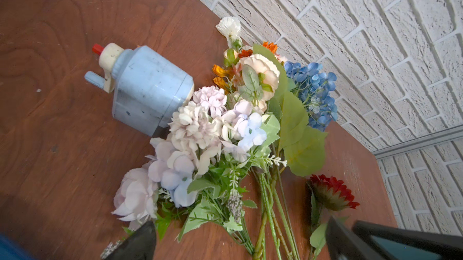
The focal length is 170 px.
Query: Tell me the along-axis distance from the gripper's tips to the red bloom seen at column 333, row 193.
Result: 19.4 cm
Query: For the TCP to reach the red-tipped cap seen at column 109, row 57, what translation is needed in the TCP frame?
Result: left: 12.2 cm, up: 7.2 cm, forward: 11.2 cm
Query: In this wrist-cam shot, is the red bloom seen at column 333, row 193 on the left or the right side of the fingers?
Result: right
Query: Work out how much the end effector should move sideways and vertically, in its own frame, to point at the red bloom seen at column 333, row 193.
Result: right: 18.8 cm, down: 17.5 cm
